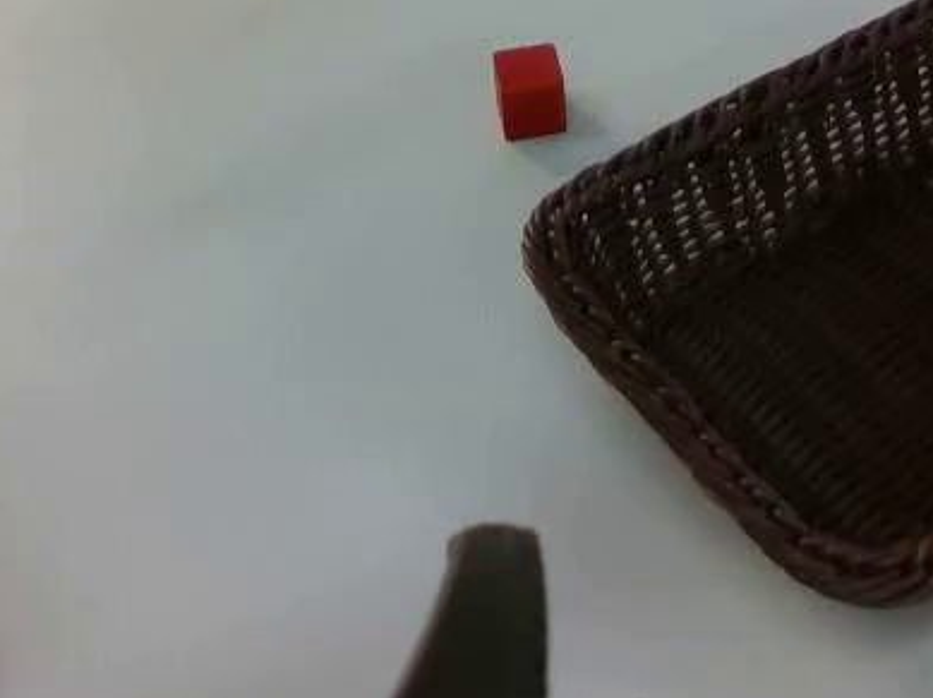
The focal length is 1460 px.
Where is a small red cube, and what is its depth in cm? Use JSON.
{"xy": [531, 92], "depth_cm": 63.1}
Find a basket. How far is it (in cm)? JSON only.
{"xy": [787, 274], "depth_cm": 56.5}
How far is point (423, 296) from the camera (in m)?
0.592
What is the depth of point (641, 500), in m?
0.515
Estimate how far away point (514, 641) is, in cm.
9.5
